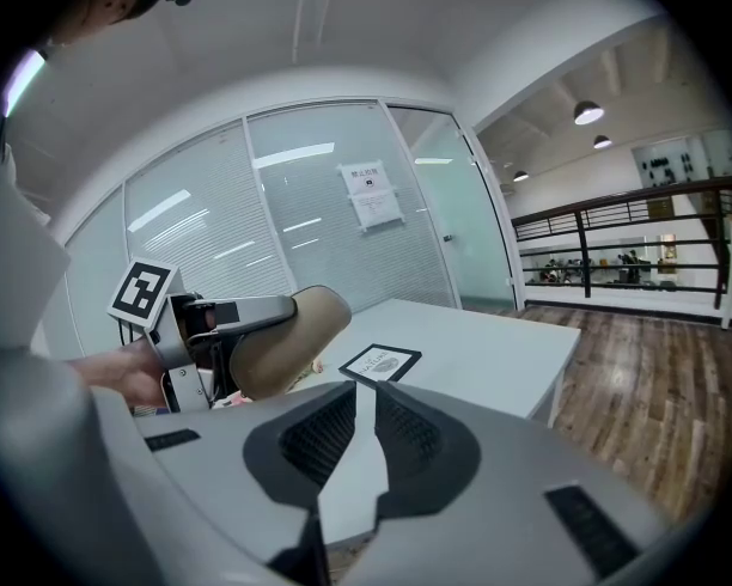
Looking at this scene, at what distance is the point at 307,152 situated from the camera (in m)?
1.02

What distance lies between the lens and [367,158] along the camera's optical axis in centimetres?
113.9

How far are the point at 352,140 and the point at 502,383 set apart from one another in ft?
5.16

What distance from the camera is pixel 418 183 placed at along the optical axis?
4.141ft

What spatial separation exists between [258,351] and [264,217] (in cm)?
108.3

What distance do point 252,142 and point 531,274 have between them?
3.60m

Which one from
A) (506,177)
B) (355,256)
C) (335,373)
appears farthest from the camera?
(506,177)

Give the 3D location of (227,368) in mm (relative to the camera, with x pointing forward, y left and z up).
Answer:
(161, 151, -83)

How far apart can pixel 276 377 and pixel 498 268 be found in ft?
7.46

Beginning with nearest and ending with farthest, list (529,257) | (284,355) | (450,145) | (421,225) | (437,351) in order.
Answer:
(284,355) < (437,351) < (421,225) < (450,145) < (529,257)

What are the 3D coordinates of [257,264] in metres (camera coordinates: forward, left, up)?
(0.958, 0.632, 0.166)

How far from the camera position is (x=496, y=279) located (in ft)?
6.00

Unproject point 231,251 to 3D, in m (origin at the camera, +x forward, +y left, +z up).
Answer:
(0.906, 0.790, 0.245)

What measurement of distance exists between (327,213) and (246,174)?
596 mm

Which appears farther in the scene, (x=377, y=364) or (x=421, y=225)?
(x=421, y=225)

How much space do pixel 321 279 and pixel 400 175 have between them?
0.98m

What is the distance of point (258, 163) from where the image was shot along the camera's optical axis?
0.93 m

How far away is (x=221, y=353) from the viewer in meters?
0.16

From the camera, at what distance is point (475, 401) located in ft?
0.83

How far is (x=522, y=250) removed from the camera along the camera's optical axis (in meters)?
2.19

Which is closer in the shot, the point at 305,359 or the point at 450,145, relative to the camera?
the point at 305,359

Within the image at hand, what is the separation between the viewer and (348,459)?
228 millimetres

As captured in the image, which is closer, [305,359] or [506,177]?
[305,359]
